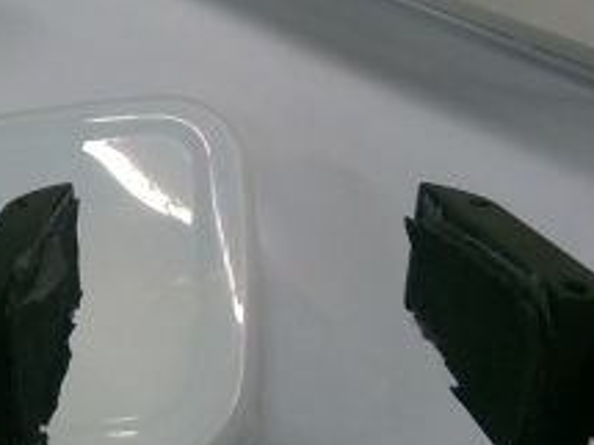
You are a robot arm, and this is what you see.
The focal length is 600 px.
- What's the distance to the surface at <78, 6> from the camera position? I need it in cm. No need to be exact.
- About 30 centimetres from the camera.
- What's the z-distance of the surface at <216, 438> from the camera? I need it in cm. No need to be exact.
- About 20 centimetres.
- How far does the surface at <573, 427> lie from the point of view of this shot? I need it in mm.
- Maybe 79 millimetres.
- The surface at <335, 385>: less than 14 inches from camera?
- yes
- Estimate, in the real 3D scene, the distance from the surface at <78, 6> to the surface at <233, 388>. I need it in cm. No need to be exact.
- About 22 centimetres, straight-line.
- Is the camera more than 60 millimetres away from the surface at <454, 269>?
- yes
